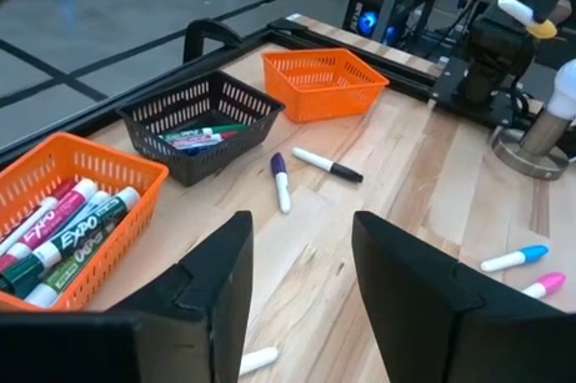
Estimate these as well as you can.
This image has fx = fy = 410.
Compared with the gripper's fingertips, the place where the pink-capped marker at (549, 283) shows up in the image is lower.
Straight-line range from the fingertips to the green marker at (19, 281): 25.6 centimeters.
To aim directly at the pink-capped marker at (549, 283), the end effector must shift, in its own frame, down.
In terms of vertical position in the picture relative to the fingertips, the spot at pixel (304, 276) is further down.
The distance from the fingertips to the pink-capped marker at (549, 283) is 38.5 centimeters.
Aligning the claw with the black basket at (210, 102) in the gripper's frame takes 8.9 centimeters left and 5.1 centimeters down.
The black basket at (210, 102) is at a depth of 52.4 centimeters.
